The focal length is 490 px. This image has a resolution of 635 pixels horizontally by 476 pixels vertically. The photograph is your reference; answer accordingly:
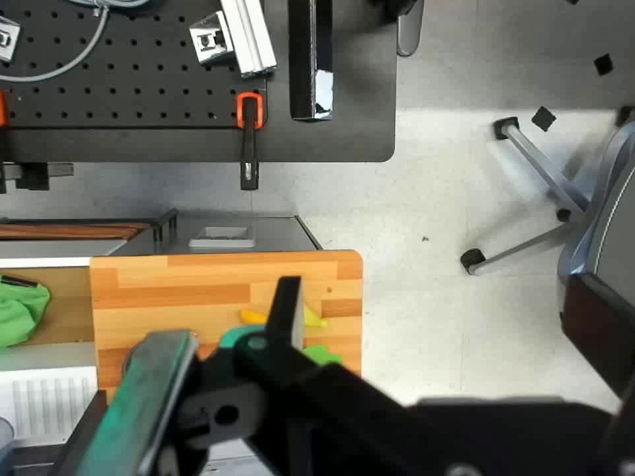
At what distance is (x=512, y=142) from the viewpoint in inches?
47.24

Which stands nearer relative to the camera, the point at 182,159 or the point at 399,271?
the point at 182,159

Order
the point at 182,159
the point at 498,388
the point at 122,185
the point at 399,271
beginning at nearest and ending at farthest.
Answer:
the point at 182,159 → the point at 122,185 → the point at 399,271 → the point at 498,388

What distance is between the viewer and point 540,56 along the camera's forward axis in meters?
1.258

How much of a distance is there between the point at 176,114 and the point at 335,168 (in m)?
0.751

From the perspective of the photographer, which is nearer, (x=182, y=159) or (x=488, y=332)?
(x=182, y=159)

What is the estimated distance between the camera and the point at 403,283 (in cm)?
133.2

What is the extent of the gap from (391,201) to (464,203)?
0.206 meters

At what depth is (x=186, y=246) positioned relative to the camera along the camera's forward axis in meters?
0.798

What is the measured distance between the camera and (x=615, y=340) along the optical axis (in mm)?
120

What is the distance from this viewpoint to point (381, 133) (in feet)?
1.900

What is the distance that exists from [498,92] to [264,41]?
0.945m

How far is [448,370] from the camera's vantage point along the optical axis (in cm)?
139.4

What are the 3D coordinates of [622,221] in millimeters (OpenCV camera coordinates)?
(537, -28, 818)

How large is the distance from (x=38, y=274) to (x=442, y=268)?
95.7 cm

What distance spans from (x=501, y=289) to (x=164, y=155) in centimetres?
109.4

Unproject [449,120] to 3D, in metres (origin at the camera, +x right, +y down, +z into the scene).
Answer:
(0.351, -0.312, 1.266)

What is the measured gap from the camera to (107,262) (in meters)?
0.703

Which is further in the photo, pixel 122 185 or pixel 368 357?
pixel 368 357

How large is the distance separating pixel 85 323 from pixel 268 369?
2.635ft

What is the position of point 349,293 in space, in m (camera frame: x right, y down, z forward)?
(0.050, 0.085, 0.744)

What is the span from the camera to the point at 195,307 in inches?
28.47

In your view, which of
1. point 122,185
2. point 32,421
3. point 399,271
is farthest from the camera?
point 399,271
